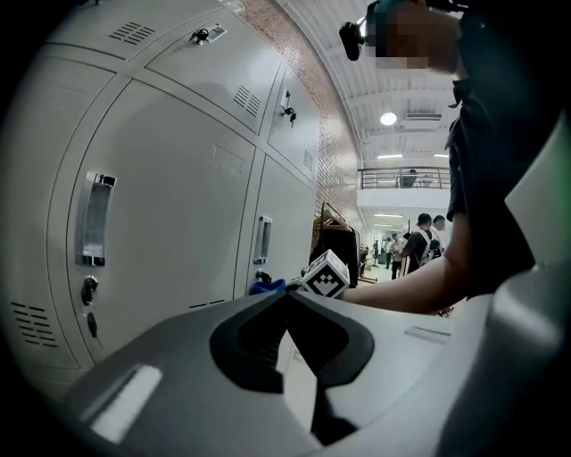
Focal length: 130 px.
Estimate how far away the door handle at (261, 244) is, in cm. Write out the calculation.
Physical size ≈ 10.5 cm
Opposite edges: (259, 263), (266, 217)
Apparent size = √((266 − 259)² + (263 − 217)²) = 47 px
Depth = focal length × physical size ÷ apparent size = 130 × 10.5 ÷ 47 = 29.0 cm
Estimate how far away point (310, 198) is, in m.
0.493
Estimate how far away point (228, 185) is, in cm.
22.2
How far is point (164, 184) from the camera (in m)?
0.139
